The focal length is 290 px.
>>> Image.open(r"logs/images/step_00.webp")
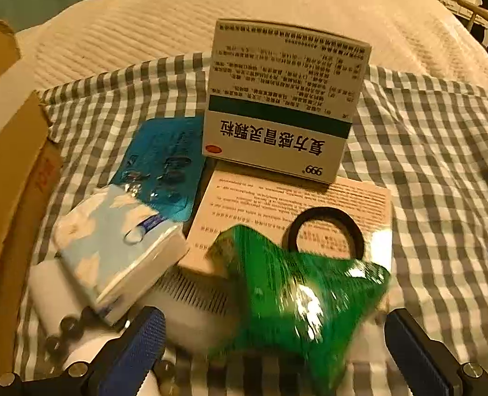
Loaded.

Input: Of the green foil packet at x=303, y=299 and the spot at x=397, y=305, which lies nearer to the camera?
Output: the green foil packet at x=303, y=299
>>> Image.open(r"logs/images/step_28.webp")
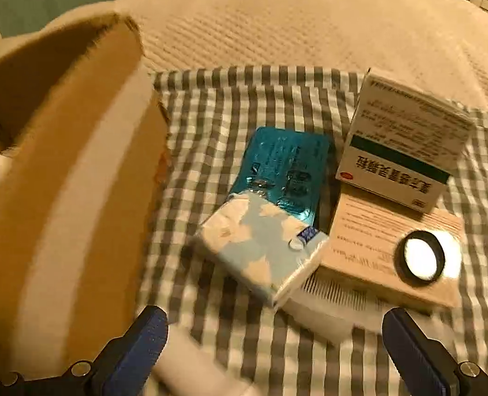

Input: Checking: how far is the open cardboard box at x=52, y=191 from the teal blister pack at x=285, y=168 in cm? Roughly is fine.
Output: 17 centimetres
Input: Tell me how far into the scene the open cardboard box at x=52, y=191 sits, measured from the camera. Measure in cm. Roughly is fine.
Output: 10 centimetres
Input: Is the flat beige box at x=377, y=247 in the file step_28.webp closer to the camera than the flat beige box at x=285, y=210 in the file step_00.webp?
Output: nope
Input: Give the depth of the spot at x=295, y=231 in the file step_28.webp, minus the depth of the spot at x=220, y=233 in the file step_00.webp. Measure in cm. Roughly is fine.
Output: 3 centimetres
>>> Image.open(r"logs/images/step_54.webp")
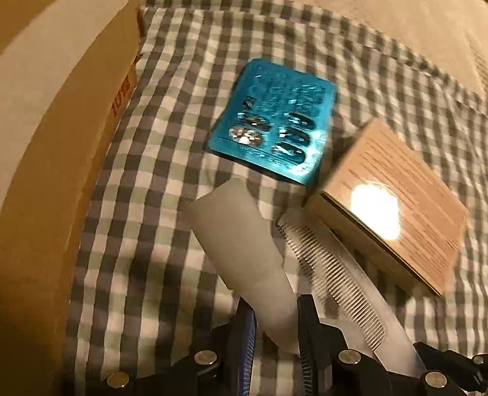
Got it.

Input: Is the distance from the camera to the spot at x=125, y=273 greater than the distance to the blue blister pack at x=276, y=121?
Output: nope
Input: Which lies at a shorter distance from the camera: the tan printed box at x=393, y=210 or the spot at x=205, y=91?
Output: the tan printed box at x=393, y=210
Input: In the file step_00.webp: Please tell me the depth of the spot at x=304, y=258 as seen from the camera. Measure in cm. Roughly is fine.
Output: 11 centimetres
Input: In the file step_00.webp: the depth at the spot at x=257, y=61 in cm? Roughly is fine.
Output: 12 centimetres
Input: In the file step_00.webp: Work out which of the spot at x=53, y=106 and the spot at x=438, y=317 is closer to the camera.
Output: the spot at x=438, y=317
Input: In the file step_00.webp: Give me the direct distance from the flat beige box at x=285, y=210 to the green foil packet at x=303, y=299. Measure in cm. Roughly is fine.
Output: 5 centimetres
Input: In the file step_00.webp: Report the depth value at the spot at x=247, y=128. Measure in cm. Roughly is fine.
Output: 14 centimetres
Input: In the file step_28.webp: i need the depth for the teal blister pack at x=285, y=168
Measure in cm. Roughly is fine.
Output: 23 centimetres
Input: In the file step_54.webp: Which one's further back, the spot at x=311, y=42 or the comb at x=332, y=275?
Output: the spot at x=311, y=42
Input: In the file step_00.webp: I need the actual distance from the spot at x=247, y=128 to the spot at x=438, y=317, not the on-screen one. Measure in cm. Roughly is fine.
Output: 15 centimetres
